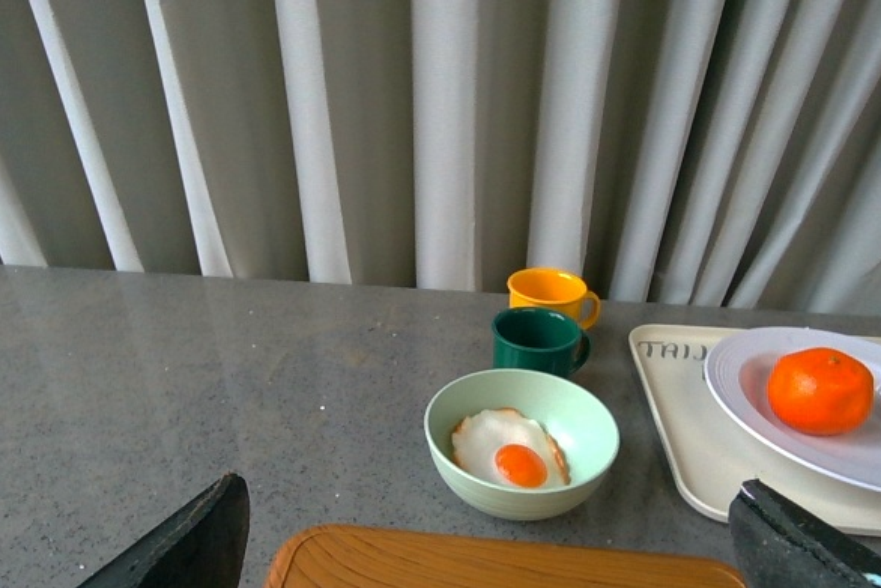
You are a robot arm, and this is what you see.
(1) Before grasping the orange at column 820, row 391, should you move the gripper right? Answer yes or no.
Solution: Yes
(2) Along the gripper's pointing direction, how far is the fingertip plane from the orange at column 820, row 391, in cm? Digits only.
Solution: 30.3
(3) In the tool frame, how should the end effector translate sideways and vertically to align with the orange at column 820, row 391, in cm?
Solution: right 28.6, down 17.0
